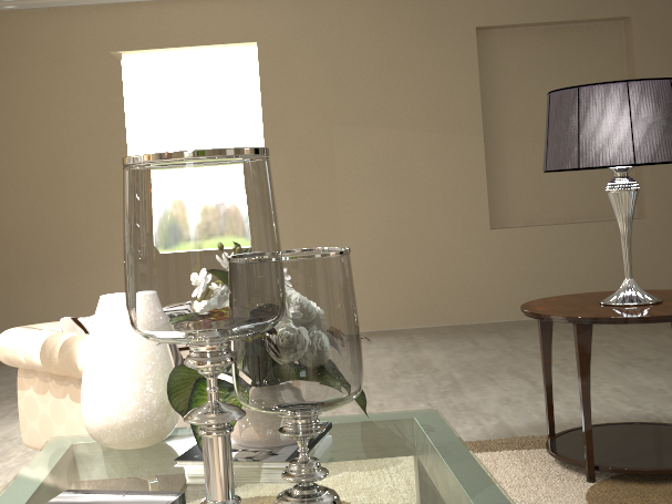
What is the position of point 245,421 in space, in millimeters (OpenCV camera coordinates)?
(-204, 378, 2211)

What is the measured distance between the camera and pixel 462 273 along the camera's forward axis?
6.51 m

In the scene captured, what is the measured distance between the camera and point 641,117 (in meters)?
2.92

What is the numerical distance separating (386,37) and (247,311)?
17.0ft

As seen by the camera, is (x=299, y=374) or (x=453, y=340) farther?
(x=453, y=340)

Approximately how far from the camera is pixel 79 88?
6.26 meters

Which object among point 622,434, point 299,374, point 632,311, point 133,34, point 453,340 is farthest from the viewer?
point 133,34

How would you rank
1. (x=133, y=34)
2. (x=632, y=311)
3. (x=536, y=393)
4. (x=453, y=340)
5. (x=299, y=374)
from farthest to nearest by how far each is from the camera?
(x=133, y=34), (x=453, y=340), (x=536, y=393), (x=632, y=311), (x=299, y=374)

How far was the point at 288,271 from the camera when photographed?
65.4 inches

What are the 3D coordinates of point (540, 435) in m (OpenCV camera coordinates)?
(0.71, 0.64, 3.53)

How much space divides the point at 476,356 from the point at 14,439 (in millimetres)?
2446

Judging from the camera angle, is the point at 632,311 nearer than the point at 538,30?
Yes

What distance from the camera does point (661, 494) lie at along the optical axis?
2837 millimetres

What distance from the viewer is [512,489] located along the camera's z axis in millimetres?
2964

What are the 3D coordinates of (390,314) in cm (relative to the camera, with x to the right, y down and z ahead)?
(35, 40, 649)

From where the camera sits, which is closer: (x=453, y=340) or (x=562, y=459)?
(x=562, y=459)

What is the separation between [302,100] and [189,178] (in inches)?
198

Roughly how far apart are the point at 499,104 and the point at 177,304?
17.9 feet

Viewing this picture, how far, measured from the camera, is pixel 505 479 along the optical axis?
305 centimetres

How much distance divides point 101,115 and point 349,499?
9.53 feet

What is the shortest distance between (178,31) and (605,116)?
3955mm

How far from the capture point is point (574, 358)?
200 inches

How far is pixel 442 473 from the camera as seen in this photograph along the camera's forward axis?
567 centimetres
